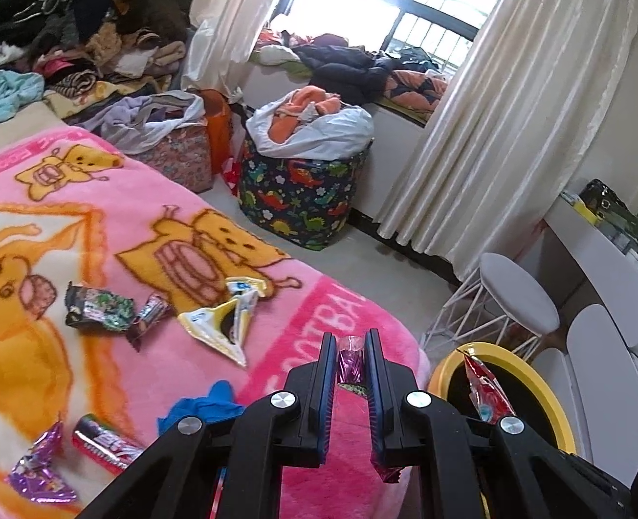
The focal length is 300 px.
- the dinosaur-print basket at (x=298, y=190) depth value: 1138 mm
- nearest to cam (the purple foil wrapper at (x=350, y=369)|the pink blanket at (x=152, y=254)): the purple foil wrapper
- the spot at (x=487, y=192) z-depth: 1178 mm
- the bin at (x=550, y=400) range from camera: 316 mm
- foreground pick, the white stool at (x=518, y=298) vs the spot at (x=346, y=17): the white stool at (x=518, y=298)
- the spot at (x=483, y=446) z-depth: 56 mm
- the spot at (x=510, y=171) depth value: 1084 mm
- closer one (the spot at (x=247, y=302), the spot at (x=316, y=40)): the spot at (x=247, y=302)
